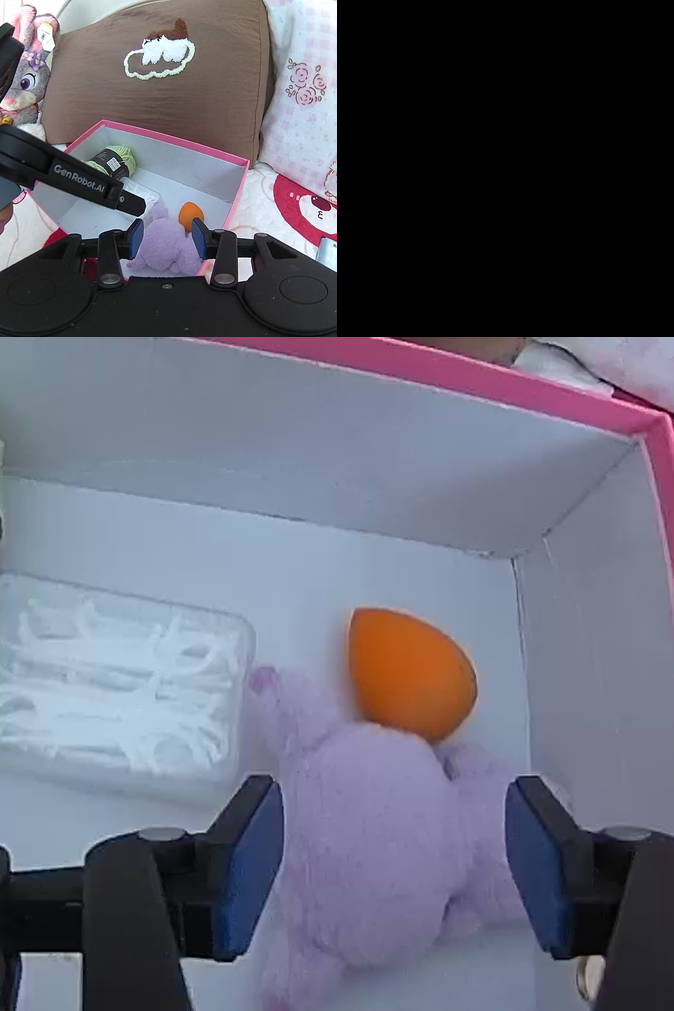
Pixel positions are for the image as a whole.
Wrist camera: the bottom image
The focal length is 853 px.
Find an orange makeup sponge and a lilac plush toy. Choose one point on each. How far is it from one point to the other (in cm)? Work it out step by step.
Orange makeup sponge: pixel (411, 678), depth ~ 28.0 cm
Lilac plush toy: pixel (378, 839), depth ~ 24.6 cm
Offset in the image plane ~ 4.7 cm
Depth offset = 28.0 - 24.6 = 3.4 cm
Total distance = sqrt(offset in the image plane**2 + depth offset**2) = sqrt(4.7**2 + 3.4**2) = 5.8 cm
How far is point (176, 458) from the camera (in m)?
0.284
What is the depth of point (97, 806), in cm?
25.4
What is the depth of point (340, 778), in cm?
25.1
